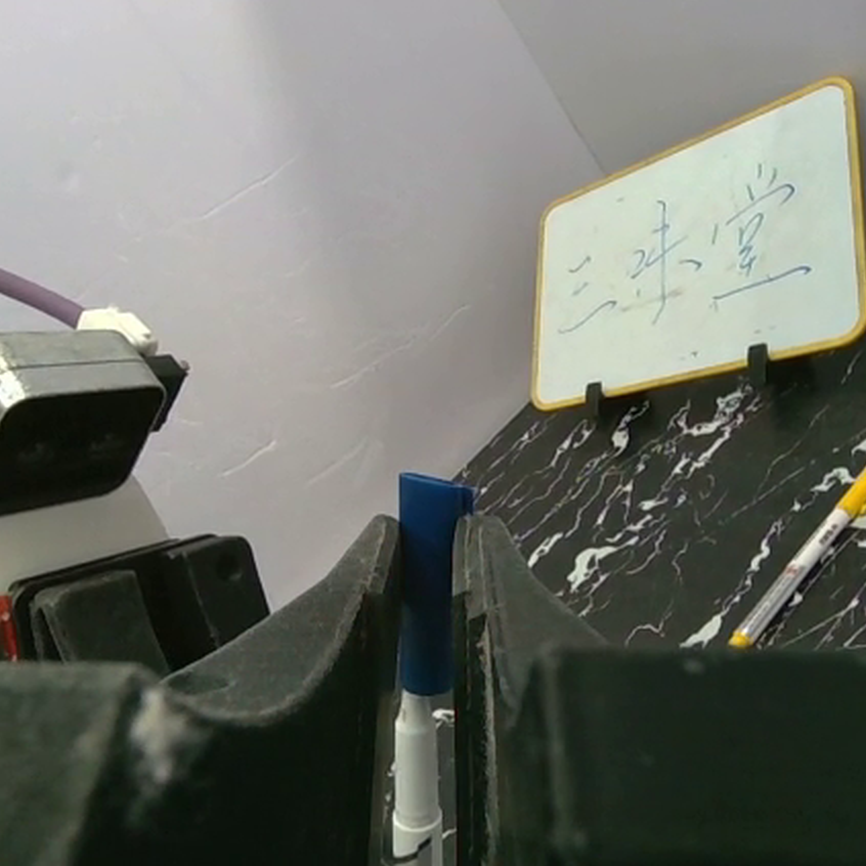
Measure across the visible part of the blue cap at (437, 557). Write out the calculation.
Actual span ≈ 4.1 cm
Edge pixels: (437, 480), (437, 693)
Apparent span = 693 - 480 = 213 px
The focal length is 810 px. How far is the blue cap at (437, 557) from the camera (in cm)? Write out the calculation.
Depth = focal length × actual span / apparent span = 810 × 4.1 / 213 = 15.6 cm
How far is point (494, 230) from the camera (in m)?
0.814
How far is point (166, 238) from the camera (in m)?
0.683
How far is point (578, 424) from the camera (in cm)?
72.6
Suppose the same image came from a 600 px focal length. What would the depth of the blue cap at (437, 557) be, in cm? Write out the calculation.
Depth = focal length × actual span / apparent span = 600 × 4.1 / 213 = 11.5 cm
